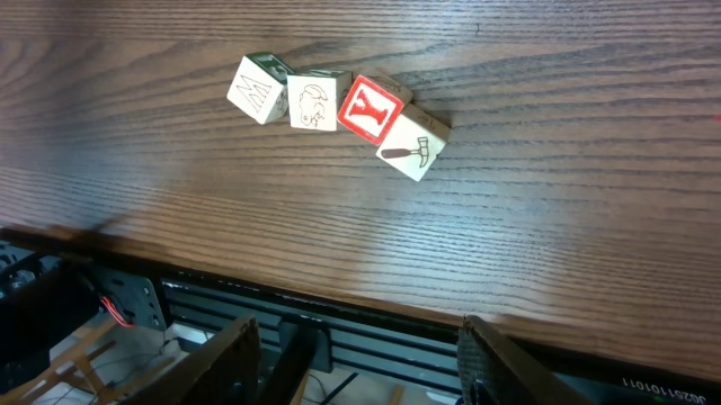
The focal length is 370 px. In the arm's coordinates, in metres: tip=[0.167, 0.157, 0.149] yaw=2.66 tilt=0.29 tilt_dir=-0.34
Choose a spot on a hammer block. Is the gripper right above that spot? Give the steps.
Hammer block: pixel (414, 144)
Where the gripper would land: (423, 163)
Gap right in the picture ~ -0.006 m
Gap up in the picture ~ 0.011 m
Picture right, in the arm's axes = (cos(yaw), sin(yaw)) = (cos(2.66), sin(2.66)) = (-0.886, 0.463)
Picture up, in the arm's axes = (-sin(yaw), cos(yaw)) = (-0.463, -0.886)
Move = gap right * picture right + gap up * picture up = -0.006 * (-0.886, 0.463) + 0.011 * (-0.463, -0.886) = (0.000, -0.013) m
New position = tip + move = (0.167, 0.157) + (0.000, -0.013) = (0.167, 0.144) m
Distance to move = sqrt(0.000**2 + (-0.013)**2) = 0.013 m
Lined up (within 0.02 m)? 0.013 < 0.02, so yes
